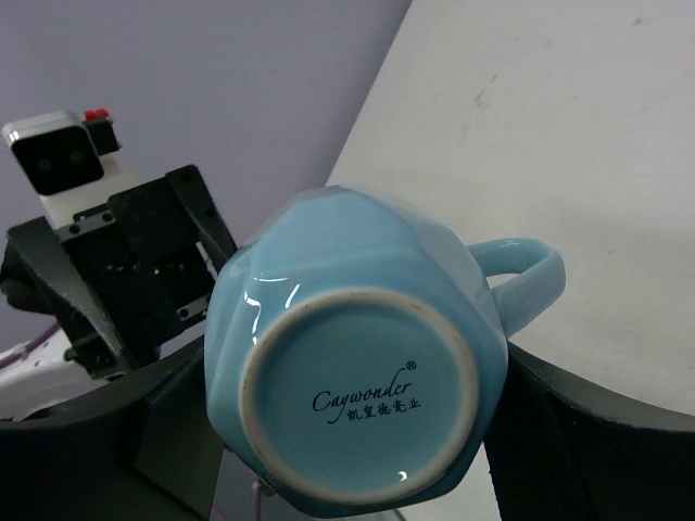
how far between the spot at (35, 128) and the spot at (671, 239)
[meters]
0.443 meters
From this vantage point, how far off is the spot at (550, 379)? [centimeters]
8.9 centimeters
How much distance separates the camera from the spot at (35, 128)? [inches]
10.0 inches
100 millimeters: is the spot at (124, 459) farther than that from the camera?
No
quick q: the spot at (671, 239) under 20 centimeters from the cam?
No
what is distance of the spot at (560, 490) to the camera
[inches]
2.9 inches
